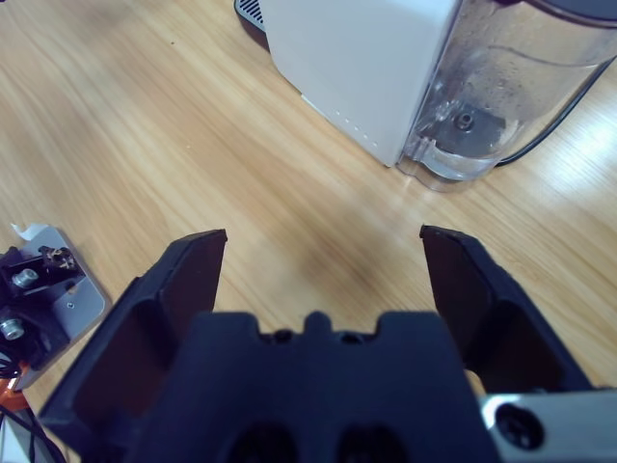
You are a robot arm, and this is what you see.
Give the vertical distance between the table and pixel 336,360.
around 196 millimeters
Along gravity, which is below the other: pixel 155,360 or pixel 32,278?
pixel 32,278
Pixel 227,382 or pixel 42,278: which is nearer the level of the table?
pixel 42,278
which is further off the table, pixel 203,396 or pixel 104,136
pixel 203,396
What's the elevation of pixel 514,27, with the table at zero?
around 153 millimeters
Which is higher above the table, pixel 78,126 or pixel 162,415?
pixel 162,415
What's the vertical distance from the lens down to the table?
around 250 millimeters
